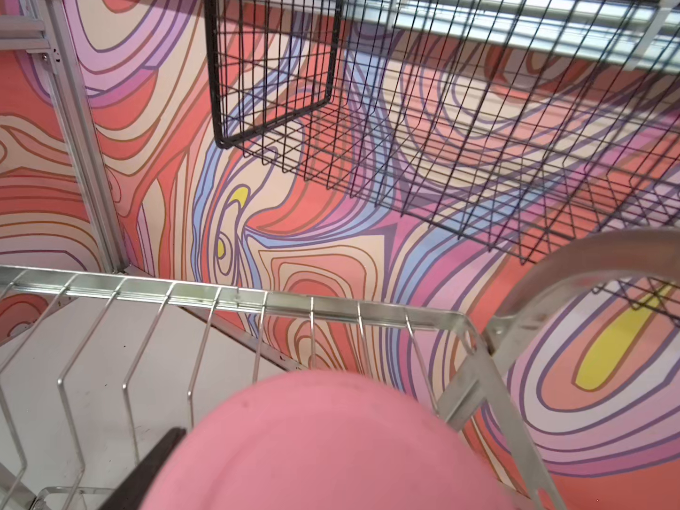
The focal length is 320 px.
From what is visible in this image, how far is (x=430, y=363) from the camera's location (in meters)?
0.426

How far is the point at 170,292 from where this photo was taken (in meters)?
0.143

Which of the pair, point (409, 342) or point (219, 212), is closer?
point (409, 342)

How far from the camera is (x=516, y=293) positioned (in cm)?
13.4

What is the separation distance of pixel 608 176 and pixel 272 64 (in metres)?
0.316

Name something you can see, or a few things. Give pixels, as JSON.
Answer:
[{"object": "opaque pink tumbler", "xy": [329, 471]}]

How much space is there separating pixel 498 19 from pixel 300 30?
0.178 metres

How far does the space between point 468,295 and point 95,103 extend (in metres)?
0.593

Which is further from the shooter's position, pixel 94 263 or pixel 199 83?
pixel 94 263

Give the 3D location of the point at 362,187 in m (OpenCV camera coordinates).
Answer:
(0.022, -0.069, 0.353)

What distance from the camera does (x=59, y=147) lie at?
460 millimetres

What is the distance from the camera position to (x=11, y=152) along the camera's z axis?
40.3 cm

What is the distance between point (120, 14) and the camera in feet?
1.213

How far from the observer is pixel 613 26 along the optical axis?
0.204 m

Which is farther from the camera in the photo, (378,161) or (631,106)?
(378,161)

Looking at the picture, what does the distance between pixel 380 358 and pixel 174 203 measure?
0.394 m

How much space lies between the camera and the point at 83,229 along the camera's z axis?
1.763ft

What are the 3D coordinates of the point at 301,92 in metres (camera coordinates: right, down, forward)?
(-0.043, -0.163, 0.338)
